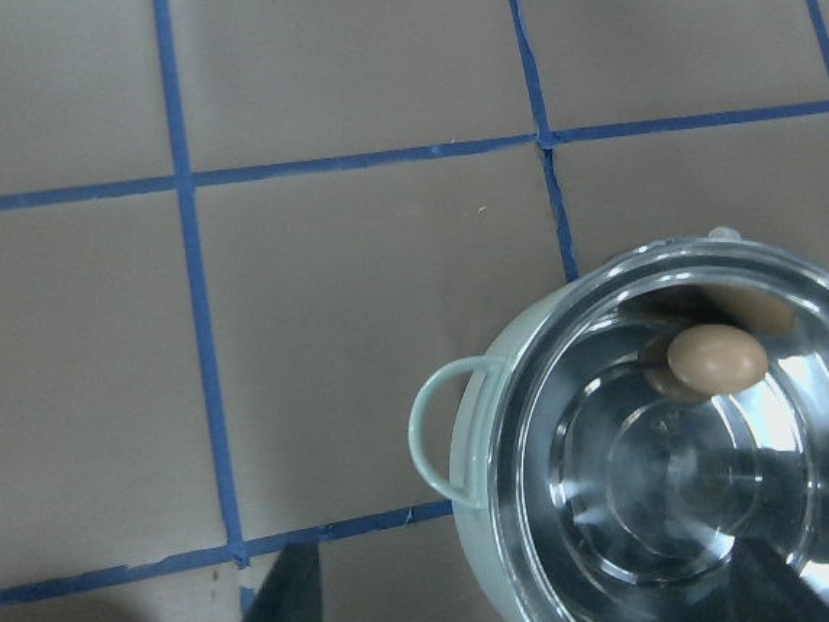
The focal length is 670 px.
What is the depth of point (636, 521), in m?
0.421
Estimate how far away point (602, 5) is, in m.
0.502
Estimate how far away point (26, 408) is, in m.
0.403
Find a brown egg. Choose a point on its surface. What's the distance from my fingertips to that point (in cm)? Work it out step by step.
Where the fingertips would meet: at (519, 557), depth ≈ 16.0 cm
Brown egg: at (716, 358), depth ≈ 39.6 cm
Forward = object depth - fingertip depth = 39.6 - 16.0 = 23.6 cm
Right of the fingertips ≈ 13.4 cm
Down from the fingertips ≈ -3.1 cm
Total distance = sqrt(forward^2 + right^2 + down^2) = sqrt(23.6^2 + 13.4^2 + (-3.1)^2) = 27.3 cm
